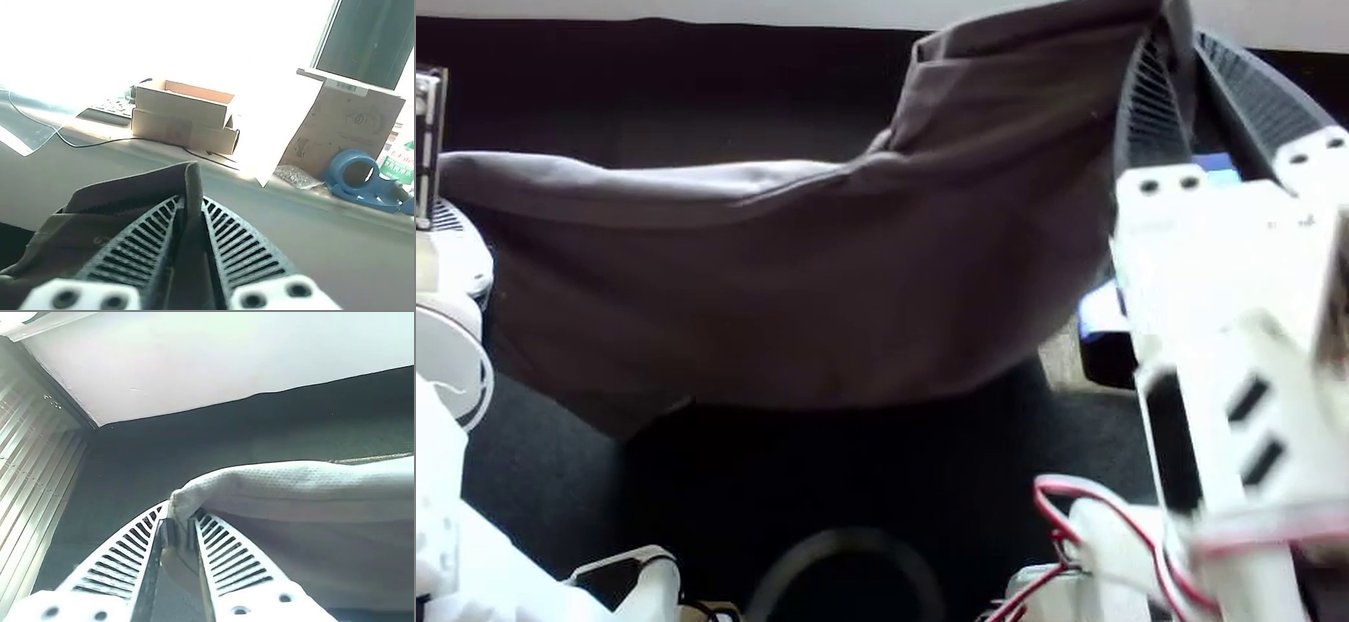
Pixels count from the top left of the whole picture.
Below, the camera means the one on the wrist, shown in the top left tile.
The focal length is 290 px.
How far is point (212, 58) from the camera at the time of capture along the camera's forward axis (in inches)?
34.00

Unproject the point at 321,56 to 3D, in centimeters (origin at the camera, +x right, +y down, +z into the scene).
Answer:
(33.0, -26.4, 83.0)

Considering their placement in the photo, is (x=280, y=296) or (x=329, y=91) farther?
(x=329, y=91)

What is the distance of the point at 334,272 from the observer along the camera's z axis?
576 mm

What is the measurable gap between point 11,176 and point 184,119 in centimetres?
37.0

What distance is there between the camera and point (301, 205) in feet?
1.817

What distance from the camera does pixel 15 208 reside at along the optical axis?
2.027 feet

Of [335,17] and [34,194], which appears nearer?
[34,194]

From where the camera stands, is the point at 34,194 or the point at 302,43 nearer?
the point at 34,194

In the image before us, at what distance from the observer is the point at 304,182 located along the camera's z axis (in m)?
0.587

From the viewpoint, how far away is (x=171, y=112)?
23.79 inches

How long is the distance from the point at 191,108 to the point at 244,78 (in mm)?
337

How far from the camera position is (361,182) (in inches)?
24.19

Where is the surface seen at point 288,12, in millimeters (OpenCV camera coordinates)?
(235, -387, 825)

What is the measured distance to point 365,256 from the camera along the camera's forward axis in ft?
1.847

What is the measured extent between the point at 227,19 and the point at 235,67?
5.13 inches

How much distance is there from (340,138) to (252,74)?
1.163ft
